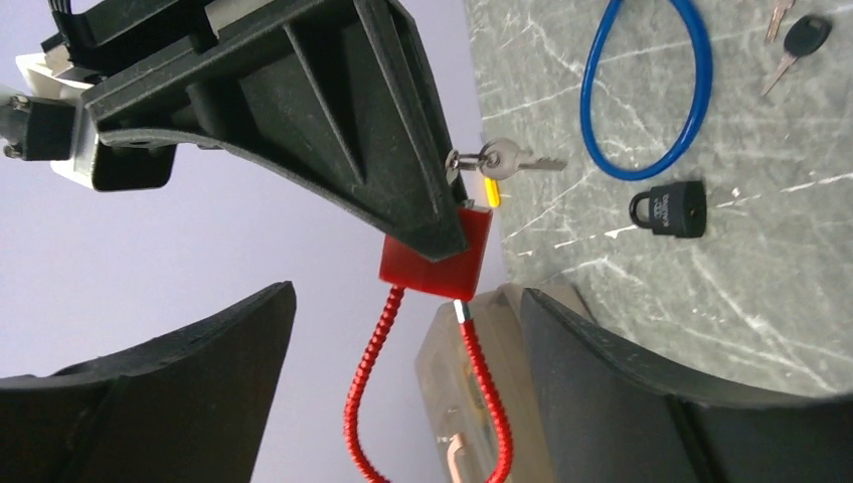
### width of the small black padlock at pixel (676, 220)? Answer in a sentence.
The small black padlock at pixel (676, 220) has a width of 50 mm.

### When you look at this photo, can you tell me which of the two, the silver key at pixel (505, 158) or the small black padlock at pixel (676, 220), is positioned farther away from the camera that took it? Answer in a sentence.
Seen from the camera, of the silver key at pixel (505, 158) and the small black padlock at pixel (676, 220) the further one is the small black padlock.

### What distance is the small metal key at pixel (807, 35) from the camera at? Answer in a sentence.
The small metal key at pixel (807, 35) is at a depth of 333 mm.

